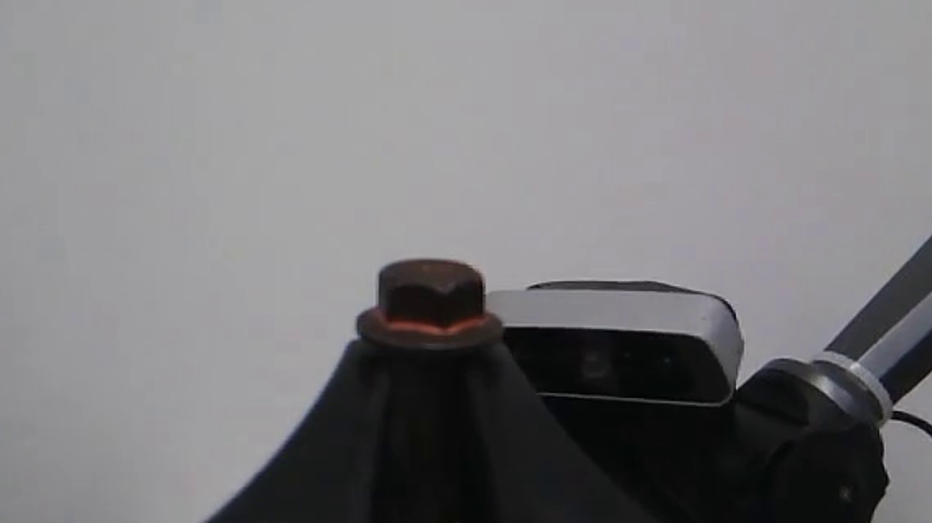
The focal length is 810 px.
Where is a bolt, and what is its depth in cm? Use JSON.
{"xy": [432, 298], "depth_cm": 10.5}
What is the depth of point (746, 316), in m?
0.678
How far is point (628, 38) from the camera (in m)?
0.662
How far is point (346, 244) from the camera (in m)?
0.713
